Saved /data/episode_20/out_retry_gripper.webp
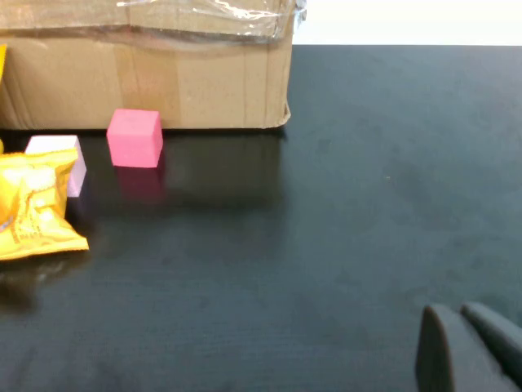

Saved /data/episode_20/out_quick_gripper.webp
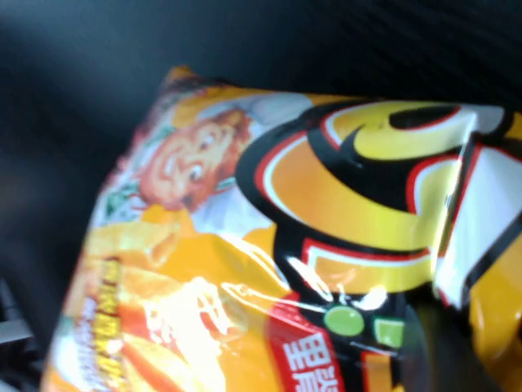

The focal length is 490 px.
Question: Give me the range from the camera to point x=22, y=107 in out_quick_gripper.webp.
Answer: 36.0 centimeters.

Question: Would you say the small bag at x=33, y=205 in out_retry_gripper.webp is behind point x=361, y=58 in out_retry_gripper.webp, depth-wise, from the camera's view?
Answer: Nope.

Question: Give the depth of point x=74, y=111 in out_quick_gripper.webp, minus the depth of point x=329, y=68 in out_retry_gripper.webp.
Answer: -25.0 centimeters.

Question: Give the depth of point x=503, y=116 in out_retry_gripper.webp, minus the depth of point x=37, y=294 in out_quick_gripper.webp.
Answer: 16.5 centimeters.

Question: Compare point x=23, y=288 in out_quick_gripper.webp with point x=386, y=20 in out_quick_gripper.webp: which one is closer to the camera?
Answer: Point x=386, y=20 in out_quick_gripper.webp.

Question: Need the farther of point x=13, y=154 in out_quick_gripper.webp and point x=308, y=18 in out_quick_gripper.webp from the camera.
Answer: Point x=13, y=154 in out_quick_gripper.webp.

